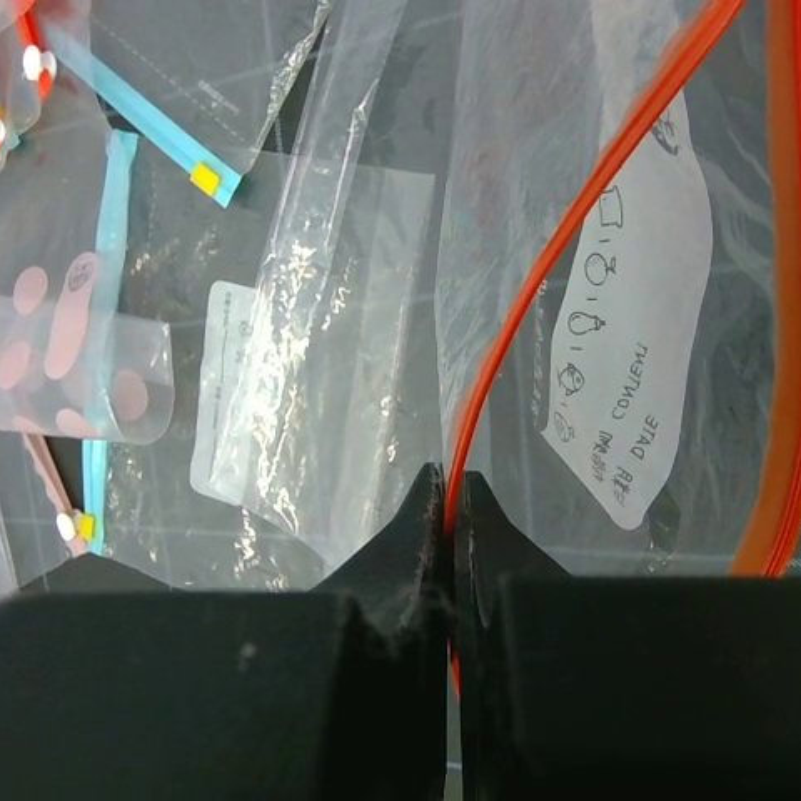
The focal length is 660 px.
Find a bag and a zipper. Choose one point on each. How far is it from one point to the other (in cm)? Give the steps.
Bag: pixel (37, 351), depth ≈ 32.0 cm
Zipper: pixel (207, 171), depth ≈ 29.5 cm
Difference in the image plane ≈ 12.3 cm
Depth difference = 32.0 − 29.5 = 2.5 cm
Total distance = √(difference in the image plane² + depth difference²) = √(12.3² + 2.5²) = 12.6 cm
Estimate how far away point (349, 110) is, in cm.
27.4
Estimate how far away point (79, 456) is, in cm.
36.5
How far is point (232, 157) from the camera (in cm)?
29.6
